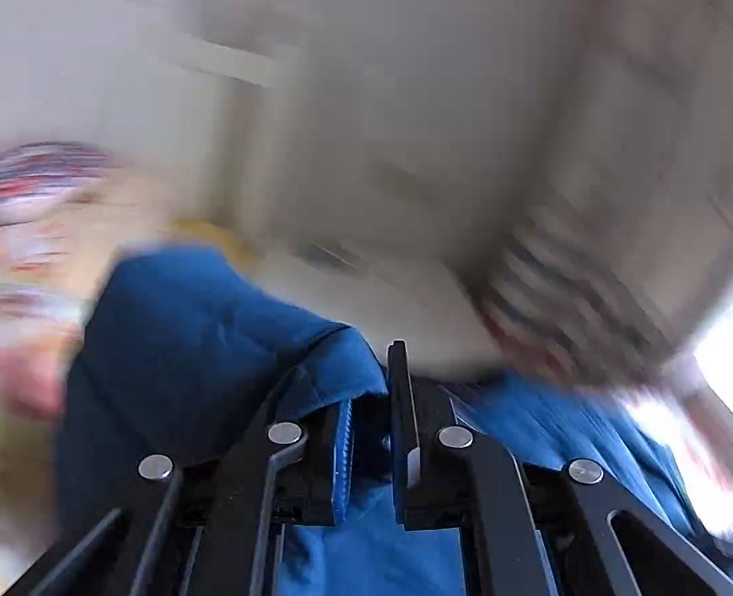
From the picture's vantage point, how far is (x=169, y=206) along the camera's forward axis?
0.92 m

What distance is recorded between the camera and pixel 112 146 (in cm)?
89.1

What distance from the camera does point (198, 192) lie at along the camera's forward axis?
3.262 ft

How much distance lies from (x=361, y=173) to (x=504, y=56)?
0.50 meters

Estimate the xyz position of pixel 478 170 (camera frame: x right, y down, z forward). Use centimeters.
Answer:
(30.7, -34.5, 107.4)

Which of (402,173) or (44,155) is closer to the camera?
(44,155)

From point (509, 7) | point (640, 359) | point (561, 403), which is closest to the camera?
point (561, 403)

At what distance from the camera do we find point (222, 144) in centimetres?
94.5

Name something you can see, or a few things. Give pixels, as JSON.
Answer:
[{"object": "blue jacket", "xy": [185, 347]}]

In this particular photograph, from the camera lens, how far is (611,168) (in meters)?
0.77

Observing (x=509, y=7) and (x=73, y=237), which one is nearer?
(x=73, y=237)

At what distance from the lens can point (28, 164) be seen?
0.63 metres

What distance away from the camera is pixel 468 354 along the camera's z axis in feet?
2.77

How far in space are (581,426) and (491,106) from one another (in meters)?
0.86

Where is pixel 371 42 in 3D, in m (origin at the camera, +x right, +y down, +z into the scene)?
(0.010, -0.616, 0.875)

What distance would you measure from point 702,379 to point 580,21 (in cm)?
96.5

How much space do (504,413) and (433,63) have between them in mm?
864

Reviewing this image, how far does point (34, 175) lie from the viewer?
0.60 m
